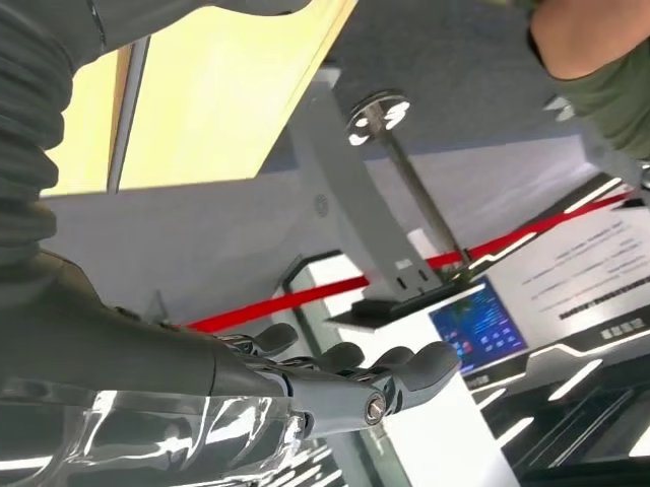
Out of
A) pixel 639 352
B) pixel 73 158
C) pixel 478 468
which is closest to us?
pixel 73 158

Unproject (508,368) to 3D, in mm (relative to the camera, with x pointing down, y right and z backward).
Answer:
(1834, 2681, -6207)

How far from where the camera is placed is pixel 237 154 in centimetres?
70.1

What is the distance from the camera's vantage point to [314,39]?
55.7 cm

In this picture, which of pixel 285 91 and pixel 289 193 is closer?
pixel 285 91

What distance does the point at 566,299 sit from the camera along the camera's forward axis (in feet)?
19.861

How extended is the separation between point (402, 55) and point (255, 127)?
151.8 cm

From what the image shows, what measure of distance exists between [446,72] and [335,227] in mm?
1172

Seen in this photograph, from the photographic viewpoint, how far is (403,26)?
179.5cm

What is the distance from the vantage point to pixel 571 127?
11.923ft

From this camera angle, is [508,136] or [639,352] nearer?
[508,136]

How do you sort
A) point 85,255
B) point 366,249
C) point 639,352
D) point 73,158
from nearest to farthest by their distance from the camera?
point 73,158, point 366,249, point 85,255, point 639,352

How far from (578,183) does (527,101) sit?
10.279 feet

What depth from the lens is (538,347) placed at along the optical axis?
634.4 centimetres

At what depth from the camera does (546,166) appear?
431.0 centimetres

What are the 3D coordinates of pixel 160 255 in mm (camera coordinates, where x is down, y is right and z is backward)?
(68, -941, -2575)

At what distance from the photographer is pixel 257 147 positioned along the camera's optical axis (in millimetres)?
706

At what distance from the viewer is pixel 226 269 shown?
3155 mm

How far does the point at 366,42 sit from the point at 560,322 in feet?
18.971

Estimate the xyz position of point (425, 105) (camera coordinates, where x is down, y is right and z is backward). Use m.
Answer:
(-0.763, 0.553, -2.384)

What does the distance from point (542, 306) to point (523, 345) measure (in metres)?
0.678

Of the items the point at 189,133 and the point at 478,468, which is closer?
the point at 189,133

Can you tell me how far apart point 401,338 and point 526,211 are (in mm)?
3067
